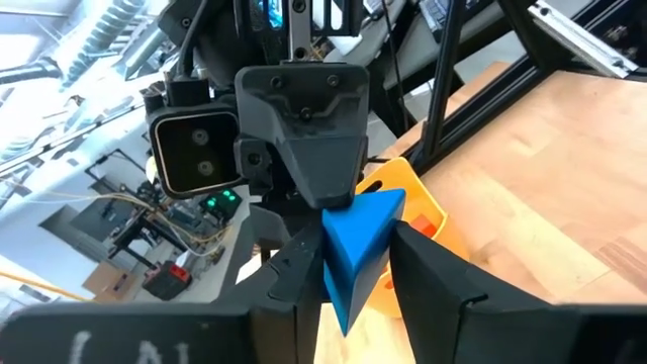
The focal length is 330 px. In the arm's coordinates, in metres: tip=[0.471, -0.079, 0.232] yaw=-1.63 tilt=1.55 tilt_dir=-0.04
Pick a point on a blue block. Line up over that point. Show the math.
Blue block: pixel (358, 225)
Going straight down, the gripper lands at: (356, 242)
Offset right in the image ≈ 0.008 m
Offset up in the image ≈ -0.012 m, ignoring height (the point only appears above the landing spot because of the viewpoint)
Image right, in the arm's axes = (cos(yaw), sin(yaw)) = (cos(-1.63), sin(-1.63)) = (-0.059, -0.998)
Image up, in the arm's axes = (-sin(yaw), cos(yaw)) = (0.998, -0.059)
Move = offset right · image right + offset up · image up = 0.008 · (-0.059, -0.998) + (-0.012) · (0.998, -0.059) = (-0.012, -0.007) m
Goal = tip + move = (0.471, -0.079) + (-0.012, -0.007) = (0.459, -0.086) m
Distance to move = √((-0.012)² + (-0.007)²) = 0.014 m
Lined up before moving (within 0.02 m)? 0.014 < 0.02, so yes
